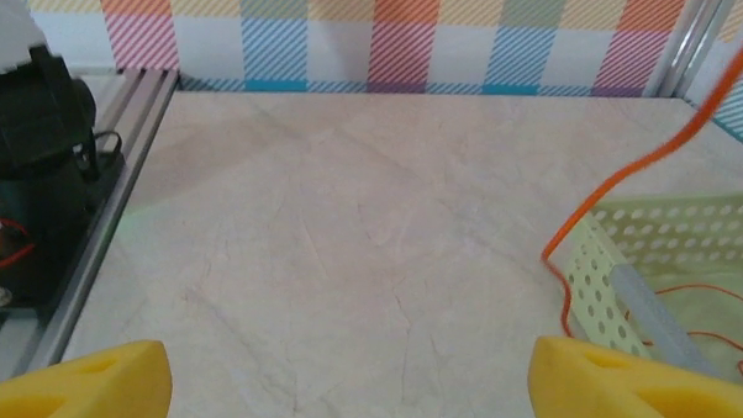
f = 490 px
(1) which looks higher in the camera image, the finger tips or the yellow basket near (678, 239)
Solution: the yellow basket near (678, 239)
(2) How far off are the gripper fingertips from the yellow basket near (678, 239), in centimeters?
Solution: 38.4
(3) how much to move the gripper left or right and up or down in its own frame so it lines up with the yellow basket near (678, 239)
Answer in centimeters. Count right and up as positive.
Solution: [25.9, -13.3]
